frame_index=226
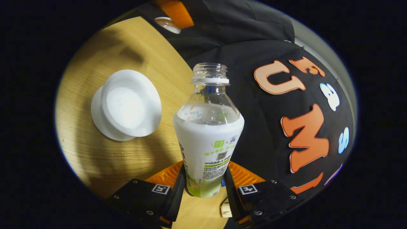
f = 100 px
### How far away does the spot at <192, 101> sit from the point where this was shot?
7.2 cm

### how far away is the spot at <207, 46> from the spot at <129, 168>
89.9 cm

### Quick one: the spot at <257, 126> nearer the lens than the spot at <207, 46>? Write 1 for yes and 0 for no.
1

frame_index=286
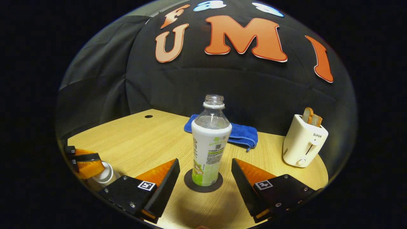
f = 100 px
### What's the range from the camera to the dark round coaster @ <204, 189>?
15.9 cm

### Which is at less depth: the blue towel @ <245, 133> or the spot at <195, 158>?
The spot at <195, 158>

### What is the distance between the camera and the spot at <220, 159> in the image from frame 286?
14.3 cm

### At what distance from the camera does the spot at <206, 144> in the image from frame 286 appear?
11.9 cm

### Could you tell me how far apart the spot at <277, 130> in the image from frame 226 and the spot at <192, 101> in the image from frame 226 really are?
51.4 cm

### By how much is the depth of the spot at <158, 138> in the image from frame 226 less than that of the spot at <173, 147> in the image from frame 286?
10.7 cm

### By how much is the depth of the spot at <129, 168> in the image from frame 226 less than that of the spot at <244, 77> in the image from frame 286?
24.1 cm

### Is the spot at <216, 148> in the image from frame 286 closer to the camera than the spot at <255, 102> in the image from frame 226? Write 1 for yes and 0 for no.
1

